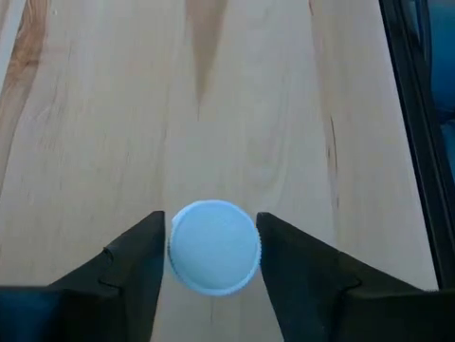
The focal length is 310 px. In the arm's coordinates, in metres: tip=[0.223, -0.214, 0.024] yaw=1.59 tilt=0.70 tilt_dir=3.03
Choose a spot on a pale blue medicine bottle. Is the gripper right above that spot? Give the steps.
Pale blue medicine bottle: pixel (214, 248)
Spot straight below the gripper: (216, 227)
Error right in the image ≈ -0.005 m
Error up in the image ≈ -0.010 m
Image right, in the arm's axes = (cos(yaw), sin(yaw)) = (cos(1.59), sin(1.59)) = (-0.019, 1.000)
Image up, in the arm's axes = (-sin(yaw), cos(yaw)) = (-1.000, -0.019)
Move = error right * image right + error up * image up = -0.005 * (-0.019, 1.000) + (-0.010) * (-1.000, -0.019) = (0.010, -0.005) m
Goal = tip + move = (0.223, -0.214) + (0.010, -0.005) = (0.233, -0.219) m
Length of the move = sqrt(0.010^2 + (-0.005)^2) = 0.011 m
Lined up (within 0.02 m)? 0.011 < 0.02, so yes
